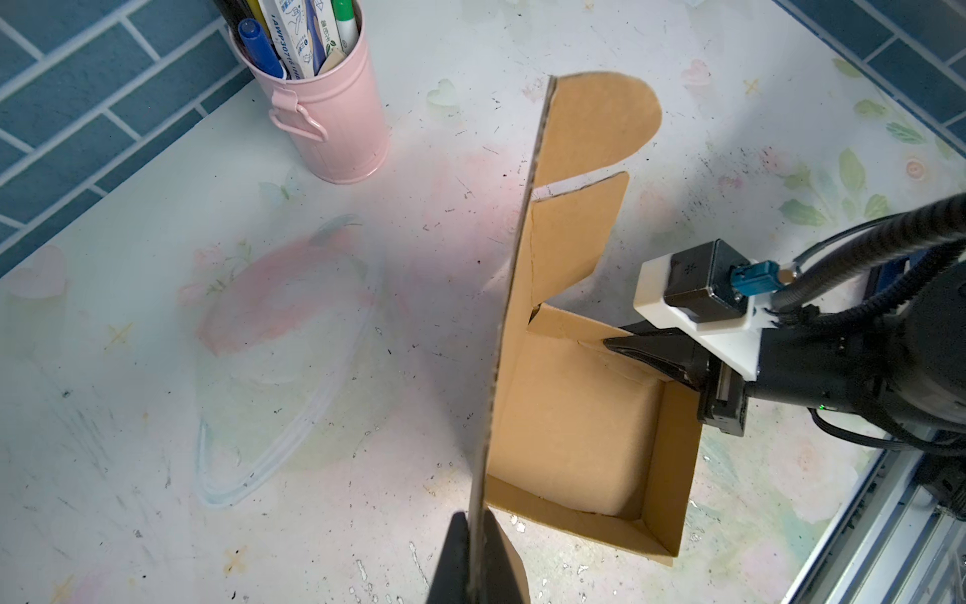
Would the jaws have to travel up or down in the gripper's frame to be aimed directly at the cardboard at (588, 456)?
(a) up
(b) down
(b) down
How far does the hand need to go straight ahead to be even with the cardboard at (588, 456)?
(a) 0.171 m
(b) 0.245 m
(a) 0.171 m
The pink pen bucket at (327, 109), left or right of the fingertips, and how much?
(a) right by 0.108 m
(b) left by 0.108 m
(b) left by 0.108 m
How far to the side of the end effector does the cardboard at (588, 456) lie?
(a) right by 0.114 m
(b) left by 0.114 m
(a) right by 0.114 m
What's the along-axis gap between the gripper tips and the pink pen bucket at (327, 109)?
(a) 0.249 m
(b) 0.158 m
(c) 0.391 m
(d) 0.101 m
(a) 0.249 m
